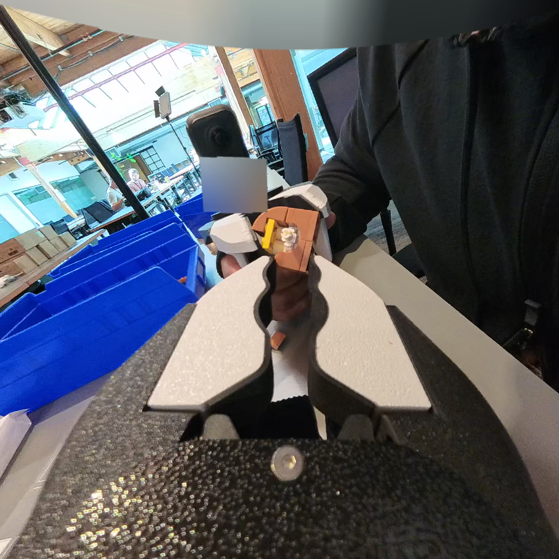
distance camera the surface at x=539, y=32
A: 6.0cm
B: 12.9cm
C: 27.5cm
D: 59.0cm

B

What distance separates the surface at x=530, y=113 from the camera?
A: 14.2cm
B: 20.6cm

A

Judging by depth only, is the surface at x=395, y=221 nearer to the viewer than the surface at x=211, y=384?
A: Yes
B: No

B

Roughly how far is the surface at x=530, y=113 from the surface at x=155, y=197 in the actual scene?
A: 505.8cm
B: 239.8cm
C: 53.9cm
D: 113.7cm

A

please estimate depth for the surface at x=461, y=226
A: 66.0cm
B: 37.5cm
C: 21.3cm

C

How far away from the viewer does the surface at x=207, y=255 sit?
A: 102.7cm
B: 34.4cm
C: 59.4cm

C

